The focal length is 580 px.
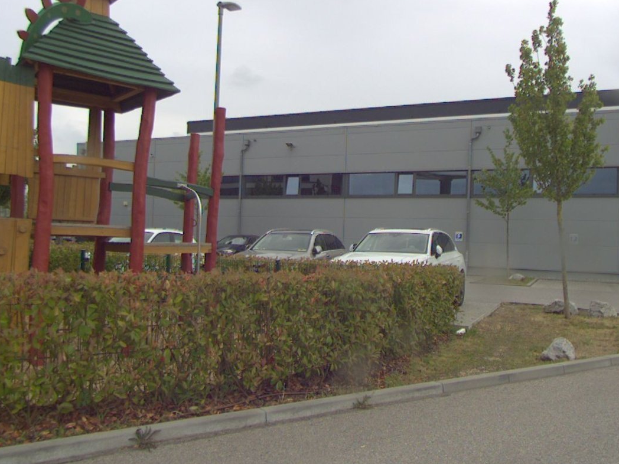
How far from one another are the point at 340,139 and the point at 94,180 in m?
21.7

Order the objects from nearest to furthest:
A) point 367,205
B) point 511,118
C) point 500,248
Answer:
point 511,118 < point 500,248 < point 367,205

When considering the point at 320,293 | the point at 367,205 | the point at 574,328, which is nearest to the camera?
the point at 320,293

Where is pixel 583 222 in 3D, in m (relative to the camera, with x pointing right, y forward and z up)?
(11.37, 24.61, 0.38)

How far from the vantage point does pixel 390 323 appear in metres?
6.43

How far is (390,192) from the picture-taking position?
91.9 feet

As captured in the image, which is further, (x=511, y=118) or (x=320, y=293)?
(x=511, y=118)

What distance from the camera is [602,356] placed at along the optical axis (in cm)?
741

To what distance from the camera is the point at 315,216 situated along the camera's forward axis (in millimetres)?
29589

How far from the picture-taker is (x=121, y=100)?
8483 mm

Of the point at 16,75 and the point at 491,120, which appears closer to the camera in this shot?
the point at 16,75

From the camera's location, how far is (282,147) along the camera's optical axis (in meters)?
30.5

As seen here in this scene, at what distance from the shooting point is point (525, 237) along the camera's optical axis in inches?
1004

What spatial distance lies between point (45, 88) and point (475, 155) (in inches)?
858

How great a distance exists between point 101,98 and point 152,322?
4894mm

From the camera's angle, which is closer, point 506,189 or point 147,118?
point 147,118

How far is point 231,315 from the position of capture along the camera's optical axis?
479 cm

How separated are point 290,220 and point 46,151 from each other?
23.5 metres

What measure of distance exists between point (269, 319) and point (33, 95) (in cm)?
386

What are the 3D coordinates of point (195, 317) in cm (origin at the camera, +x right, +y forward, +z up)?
(-90, 456, -65)

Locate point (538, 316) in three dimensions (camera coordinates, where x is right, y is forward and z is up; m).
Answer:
(4.25, 10.96, -1.52)

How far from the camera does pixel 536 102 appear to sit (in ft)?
37.4

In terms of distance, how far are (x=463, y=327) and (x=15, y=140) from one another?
688 cm
